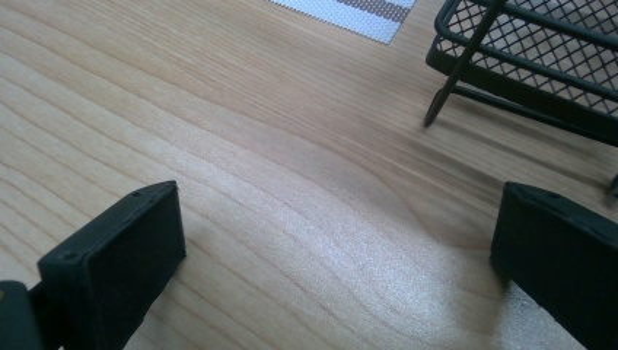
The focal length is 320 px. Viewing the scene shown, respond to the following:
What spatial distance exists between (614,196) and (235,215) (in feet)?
0.410

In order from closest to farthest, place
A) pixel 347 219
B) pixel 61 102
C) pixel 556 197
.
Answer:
pixel 556 197
pixel 347 219
pixel 61 102

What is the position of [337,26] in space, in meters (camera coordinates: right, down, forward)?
(0.013, -0.065, 0.140)

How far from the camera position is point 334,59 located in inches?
5.18

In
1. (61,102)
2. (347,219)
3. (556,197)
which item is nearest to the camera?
(556,197)

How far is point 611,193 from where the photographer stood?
10.4cm

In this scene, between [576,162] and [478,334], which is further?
[576,162]

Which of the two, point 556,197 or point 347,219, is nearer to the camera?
point 556,197

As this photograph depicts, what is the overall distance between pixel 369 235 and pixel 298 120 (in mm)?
49

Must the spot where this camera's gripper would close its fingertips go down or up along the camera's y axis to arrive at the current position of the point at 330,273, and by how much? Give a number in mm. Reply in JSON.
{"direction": "down", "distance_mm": 23}

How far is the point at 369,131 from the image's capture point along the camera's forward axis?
4.56 inches

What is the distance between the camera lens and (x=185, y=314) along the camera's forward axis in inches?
3.53

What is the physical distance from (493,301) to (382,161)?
5.3 cm

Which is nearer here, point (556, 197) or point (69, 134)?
point (556, 197)

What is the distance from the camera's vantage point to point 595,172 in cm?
10.9

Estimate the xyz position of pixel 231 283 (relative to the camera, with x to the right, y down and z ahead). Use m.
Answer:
(-0.023, 0.032, 0.093)

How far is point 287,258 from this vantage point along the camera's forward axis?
0.096 m

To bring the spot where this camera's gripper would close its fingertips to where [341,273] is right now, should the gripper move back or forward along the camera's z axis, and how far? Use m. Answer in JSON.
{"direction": "back", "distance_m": 0.018}

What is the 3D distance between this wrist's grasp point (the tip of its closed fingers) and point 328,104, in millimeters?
35

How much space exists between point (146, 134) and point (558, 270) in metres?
0.127

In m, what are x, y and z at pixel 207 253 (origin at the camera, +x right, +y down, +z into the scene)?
(-0.031, 0.024, 0.097)

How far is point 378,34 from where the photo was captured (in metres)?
0.137

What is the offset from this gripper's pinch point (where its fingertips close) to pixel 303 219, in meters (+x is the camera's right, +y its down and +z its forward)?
(-0.010, 0.008, -0.011)

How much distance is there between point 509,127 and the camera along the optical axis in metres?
0.117

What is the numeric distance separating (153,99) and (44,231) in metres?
0.057

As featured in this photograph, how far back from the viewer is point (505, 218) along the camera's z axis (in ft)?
0.258
